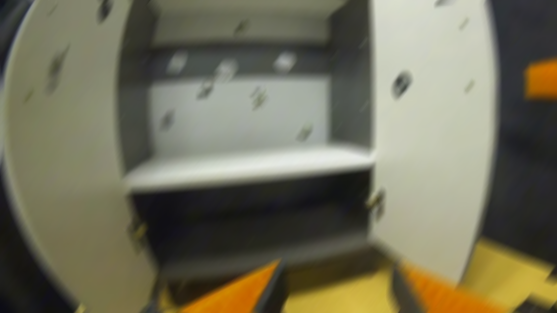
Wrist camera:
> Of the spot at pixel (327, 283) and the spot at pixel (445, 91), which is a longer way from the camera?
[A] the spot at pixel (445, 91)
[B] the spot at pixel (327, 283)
[B] the spot at pixel (327, 283)
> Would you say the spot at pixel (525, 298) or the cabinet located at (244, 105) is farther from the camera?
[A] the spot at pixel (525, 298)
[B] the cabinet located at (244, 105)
[B] the cabinet located at (244, 105)
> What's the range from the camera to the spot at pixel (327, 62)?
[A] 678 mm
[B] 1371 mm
[A] 678 mm
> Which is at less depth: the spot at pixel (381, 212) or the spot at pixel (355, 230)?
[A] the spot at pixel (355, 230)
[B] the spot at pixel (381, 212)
[B] the spot at pixel (381, 212)
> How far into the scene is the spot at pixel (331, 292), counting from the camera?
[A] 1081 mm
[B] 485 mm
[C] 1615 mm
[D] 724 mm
[B] 485 mm
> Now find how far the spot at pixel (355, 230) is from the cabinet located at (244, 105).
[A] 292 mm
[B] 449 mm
[B] 449 mm
